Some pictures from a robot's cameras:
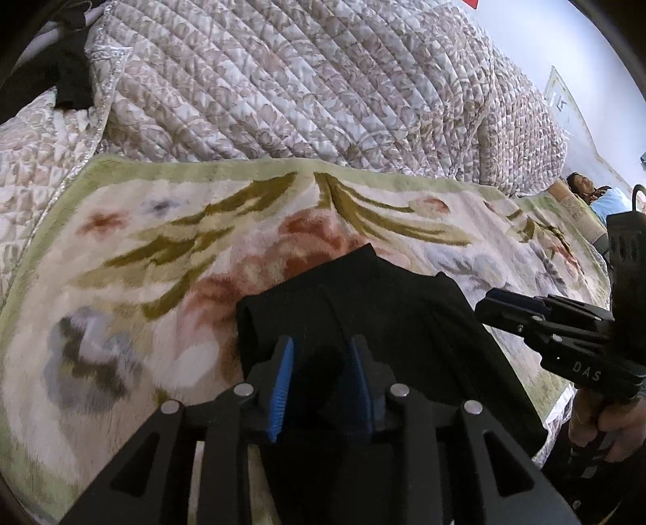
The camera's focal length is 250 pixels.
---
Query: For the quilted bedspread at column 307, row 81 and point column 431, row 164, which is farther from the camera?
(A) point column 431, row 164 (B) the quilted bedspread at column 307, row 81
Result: A
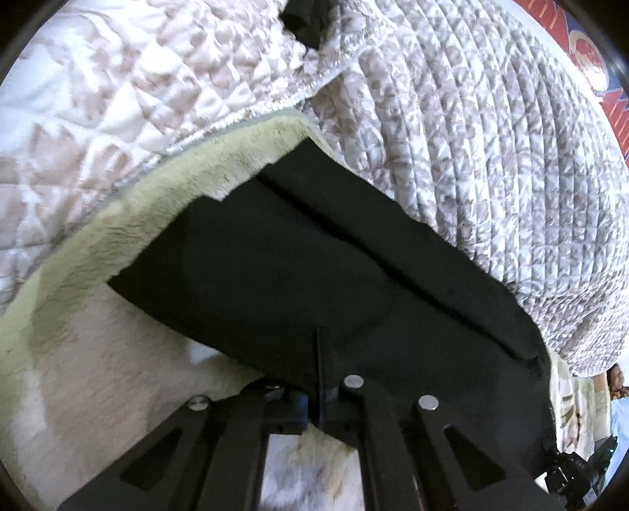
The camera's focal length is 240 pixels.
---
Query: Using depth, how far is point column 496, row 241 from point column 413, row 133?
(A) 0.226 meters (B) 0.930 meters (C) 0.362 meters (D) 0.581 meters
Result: A
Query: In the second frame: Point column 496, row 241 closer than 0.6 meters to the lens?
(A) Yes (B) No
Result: A
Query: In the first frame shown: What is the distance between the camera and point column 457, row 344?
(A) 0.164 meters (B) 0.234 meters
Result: A
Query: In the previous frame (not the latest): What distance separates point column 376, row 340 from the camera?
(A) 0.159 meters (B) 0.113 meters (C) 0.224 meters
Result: A
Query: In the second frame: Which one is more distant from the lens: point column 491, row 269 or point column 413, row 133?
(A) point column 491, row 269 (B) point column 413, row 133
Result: A
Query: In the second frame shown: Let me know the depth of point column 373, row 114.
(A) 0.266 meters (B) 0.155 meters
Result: A
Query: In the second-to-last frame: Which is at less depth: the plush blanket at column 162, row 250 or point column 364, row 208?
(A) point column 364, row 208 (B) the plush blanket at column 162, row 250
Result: B
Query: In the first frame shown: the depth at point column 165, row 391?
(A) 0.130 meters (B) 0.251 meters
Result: A
